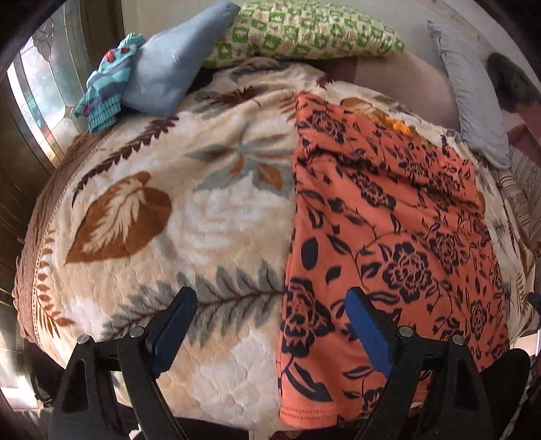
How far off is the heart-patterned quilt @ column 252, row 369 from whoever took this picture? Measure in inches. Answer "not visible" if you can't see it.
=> not visible
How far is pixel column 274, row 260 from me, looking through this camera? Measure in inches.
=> 7.8 inches
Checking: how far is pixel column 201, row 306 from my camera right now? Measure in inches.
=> 6.9 inches
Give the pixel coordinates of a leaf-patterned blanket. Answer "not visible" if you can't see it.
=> column 202, row 220
